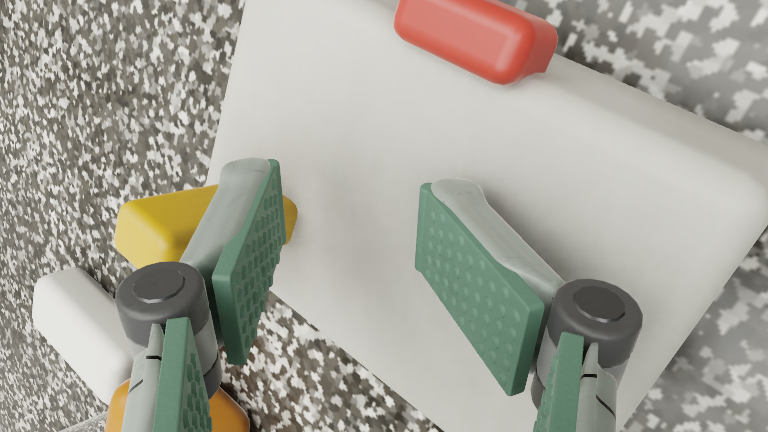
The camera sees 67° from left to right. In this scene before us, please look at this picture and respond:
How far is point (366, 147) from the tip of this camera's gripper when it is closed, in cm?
3.1

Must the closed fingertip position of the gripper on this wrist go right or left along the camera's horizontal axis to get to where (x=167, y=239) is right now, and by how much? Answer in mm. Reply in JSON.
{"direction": "left", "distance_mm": 49}

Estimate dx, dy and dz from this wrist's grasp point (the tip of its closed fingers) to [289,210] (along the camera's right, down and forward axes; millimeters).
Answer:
(-25, -6, 37)

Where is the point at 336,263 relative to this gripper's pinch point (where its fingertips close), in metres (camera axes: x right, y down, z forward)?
(-0.011, 0.010, 0.036)

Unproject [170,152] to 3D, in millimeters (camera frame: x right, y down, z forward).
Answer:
(-120, -36, 327)

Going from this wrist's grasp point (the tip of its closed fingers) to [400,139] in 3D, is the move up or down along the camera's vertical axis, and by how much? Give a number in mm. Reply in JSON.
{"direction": "up", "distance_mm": 24}

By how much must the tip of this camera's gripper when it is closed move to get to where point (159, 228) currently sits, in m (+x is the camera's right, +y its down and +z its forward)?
(-0.052, -0.001, 0.006)

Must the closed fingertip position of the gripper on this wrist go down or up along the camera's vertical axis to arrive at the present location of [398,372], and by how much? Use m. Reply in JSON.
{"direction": "down", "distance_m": 0.040}

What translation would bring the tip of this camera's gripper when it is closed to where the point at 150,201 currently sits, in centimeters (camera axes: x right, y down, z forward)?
(-5.7, -0.8, 1.4)

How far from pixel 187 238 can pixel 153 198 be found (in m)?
0.017

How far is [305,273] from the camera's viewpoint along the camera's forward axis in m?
0.180

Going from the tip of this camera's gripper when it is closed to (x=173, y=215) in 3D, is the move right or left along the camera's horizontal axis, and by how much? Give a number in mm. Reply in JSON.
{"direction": "left", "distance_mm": 51}

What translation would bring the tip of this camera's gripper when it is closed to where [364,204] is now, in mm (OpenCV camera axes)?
(-3, -8, 25)

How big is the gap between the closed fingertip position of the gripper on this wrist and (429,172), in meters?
0.024

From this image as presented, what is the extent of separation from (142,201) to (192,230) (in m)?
0.016

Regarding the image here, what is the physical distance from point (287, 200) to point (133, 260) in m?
0.047

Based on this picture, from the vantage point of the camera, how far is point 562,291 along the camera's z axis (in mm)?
102

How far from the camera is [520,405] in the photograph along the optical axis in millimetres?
146

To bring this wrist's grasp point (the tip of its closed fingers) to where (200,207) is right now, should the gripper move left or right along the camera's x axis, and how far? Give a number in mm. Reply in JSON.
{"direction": "left", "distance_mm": 46}

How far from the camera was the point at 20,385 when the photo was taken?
51.0 cm
